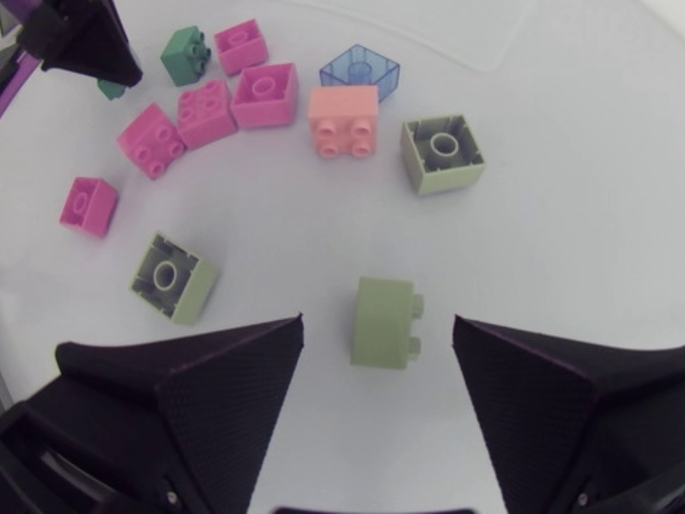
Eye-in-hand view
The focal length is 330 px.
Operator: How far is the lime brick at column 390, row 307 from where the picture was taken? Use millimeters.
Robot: Approximately 111 millimeters.
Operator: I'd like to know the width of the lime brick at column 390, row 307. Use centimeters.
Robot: Roughly 2.1 centimeters.
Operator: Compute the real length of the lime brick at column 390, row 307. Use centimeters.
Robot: About 3.1 centimeters.
